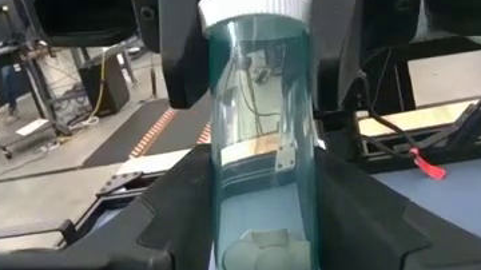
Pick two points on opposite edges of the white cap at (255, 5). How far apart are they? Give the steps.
Actual span ≈ 2.4 cm
Edges: (199, 9), (310, 2)
Span in pixels = sqrt((310 - 199)^2 + (9 - 2)^2) = 111 px
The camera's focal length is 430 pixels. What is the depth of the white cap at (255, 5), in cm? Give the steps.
Distance from the camera = focal length * actual span / span in pixels = 430 * 2.4 / 111 = 9.3 cm
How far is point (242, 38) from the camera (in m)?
0.09
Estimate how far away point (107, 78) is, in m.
4.21
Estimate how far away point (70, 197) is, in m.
2.72
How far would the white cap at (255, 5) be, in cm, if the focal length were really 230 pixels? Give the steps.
Distance from the camera = focal length * actual span / span in pixels = 230 * 2.4 / 111 = 5.0 cm
